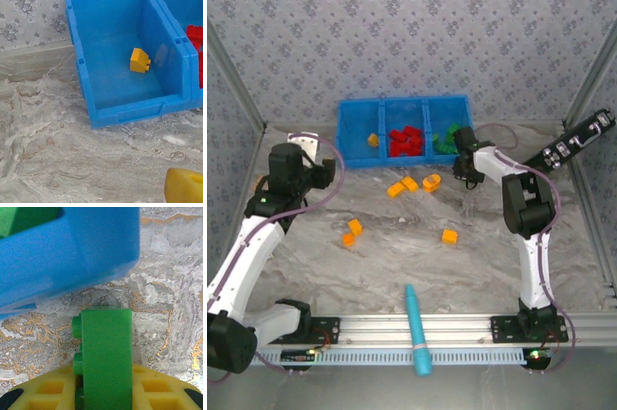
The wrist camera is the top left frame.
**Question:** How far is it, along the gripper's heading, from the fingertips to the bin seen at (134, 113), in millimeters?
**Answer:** Approximately 242 millimeters.

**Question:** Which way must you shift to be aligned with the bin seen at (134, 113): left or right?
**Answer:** Easy: right.

